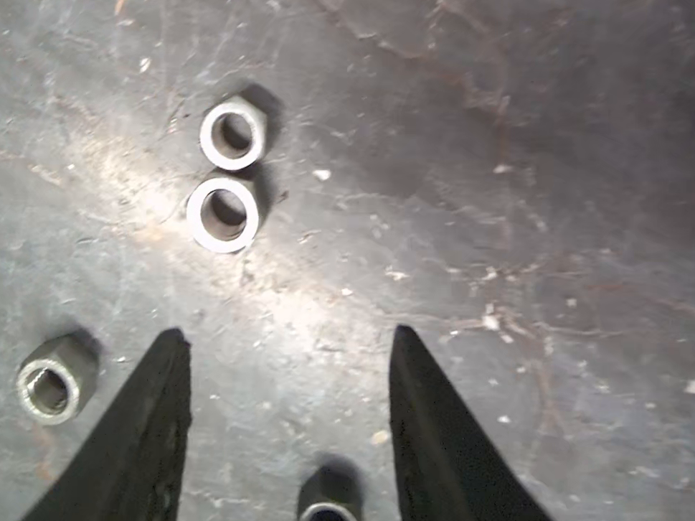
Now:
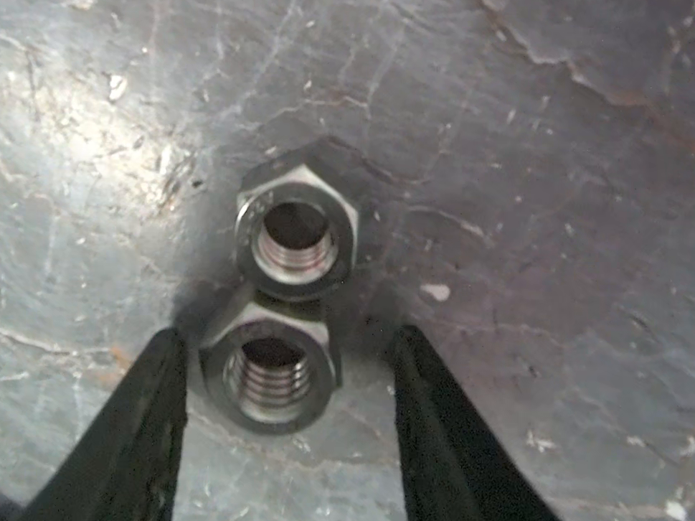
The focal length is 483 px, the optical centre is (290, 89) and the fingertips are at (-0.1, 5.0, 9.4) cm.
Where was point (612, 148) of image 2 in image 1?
[408, 82]
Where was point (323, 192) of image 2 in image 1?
[245, 107]
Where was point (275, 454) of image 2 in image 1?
[235, 287]
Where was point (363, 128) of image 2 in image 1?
[272, 79]
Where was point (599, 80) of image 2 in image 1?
[395, 44]
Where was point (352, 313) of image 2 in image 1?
[275, 190]
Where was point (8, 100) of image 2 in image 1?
[91, 75]
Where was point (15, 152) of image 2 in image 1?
[92, 104]
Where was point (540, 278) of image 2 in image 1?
[380, 163]
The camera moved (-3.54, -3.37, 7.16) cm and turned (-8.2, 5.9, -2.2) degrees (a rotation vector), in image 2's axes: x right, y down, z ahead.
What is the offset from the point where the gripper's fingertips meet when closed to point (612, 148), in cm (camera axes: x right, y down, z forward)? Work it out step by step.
Match in image 1: (408, 82)
Lens distortion: small
Without the rotation = (408, 82) rotated by (8.2, -5.9, 2.2) degrees = (359, 17)
Shift in x = 359 − 612 = -253 px
Pixels from centre = 359 − 290 = 69 px
Depth = (focal length × move right − pixels from centre × move ahead) / shift = (483 × (-3.54) − 69 × 7.16) / (-253) = (-1709.82 − 494.04) / (-253) = -2203.86 / (-253) = 8.7 cm
Right of the camera = (x − centre x) × depth / focal length = (612 − 290) × 8.7 / 483 = 5.8 cm
Down from the camera = (y − centre y) × depth / focal length = (148 − 89) × 8.7 / 483 = 1.1 cm
Offset = (right, down, depth) − fingertips = (5.8, 1.1, 8.7) − (-0.1, 5.0, 9.4) = (5.9, -3.9, -0.7) cm
If I closed now, would that point be between the fingertips? no
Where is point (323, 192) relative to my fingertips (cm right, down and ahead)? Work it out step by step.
Match in image 1: (245, 107)
Lens distortion: small
Without the rotation = (245, 107) rotated by (8.2, -5.9, 2.2) degrees = (194, 35)
Shift in y = 35 − 192 = -157 px
Pixels from centre = 35 − 89 = -54 px
Depth = (focal length × move down − pixels from centre × move ahead) / shift = (483 × (-3.37) − (-54) × 7.16) / (-157) = (-1627.71 − (-386.64)) / (-157) = -1241.07 / (-157) = 7.9 cm
Right of the camera = (x − centre x) × depth / focal length = (323 − 290) × 7.9 / 483 = 0.5 cm
Down from the camera = (y − centre y) × depth / focal length = (192 − 89) × 7.9 / 483 = 1.7 cm
Offset = (right, down, depth) − fingertips = (0.5, 1.7, 7.9) − (-0.1, 5.0, 9.4) = (0.6, -3.3, -1.5) cm
If I closed now, would that point be between the fingertips? no
